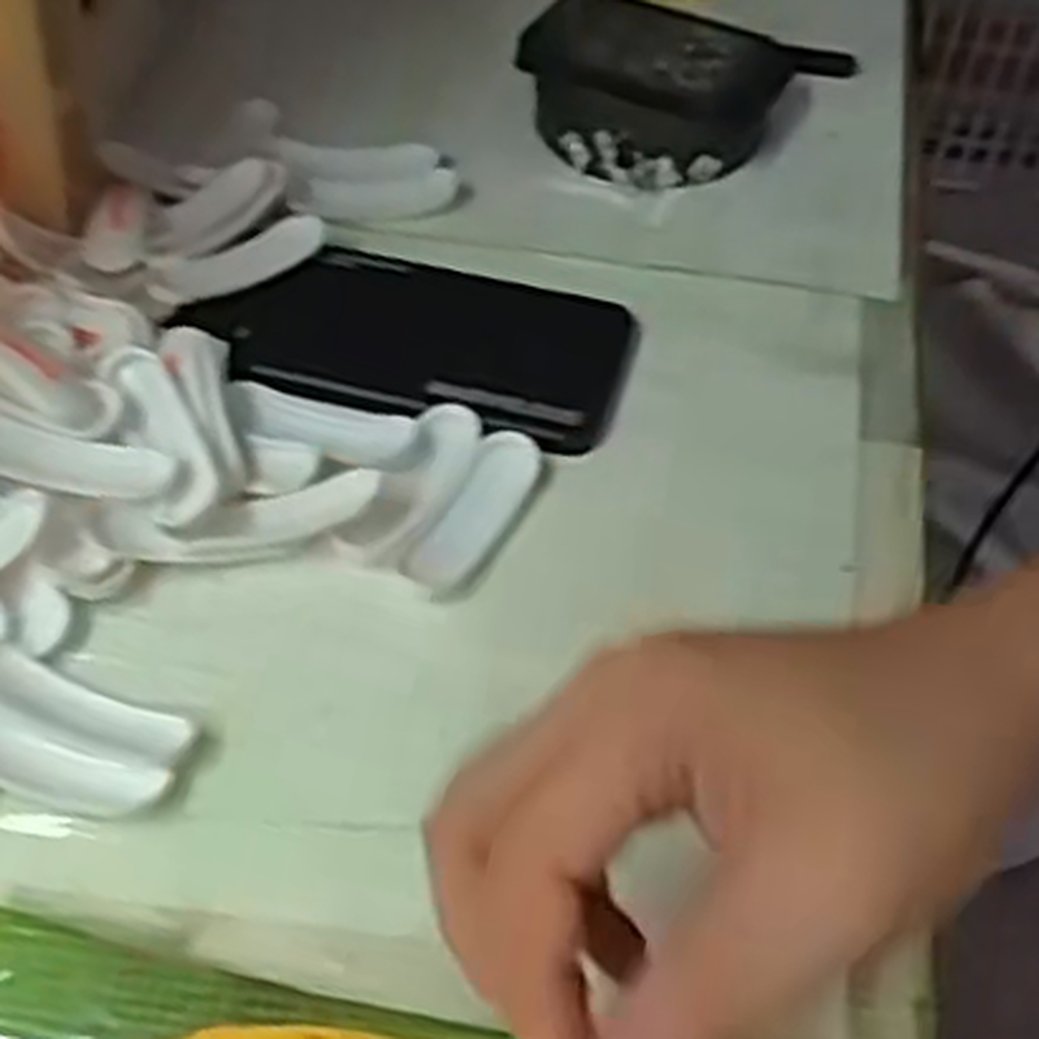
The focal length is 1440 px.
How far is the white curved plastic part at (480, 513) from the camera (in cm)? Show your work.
Edges: (528, 437), (427, 588)
True size across the view ≈ 5.9 cm
Size in pixels = √((528 − 427)² + (588 − 437)²) = 182 px
Distance = focal length × true size ÷ size in pixels = 1440 × 5.9 ÷ 182 = 46.7 cm
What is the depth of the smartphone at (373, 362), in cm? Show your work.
Edges: (177, 310), (616, 409)
True size across the view ≈ 16.2 cm
Size in pixels = √((616 − 177)² + (409 − 310)²) = 450 px
Distance = focal length × true size ÷ size in pixels = 1440 × 16.2 ÷ 450 = 51.8 cm
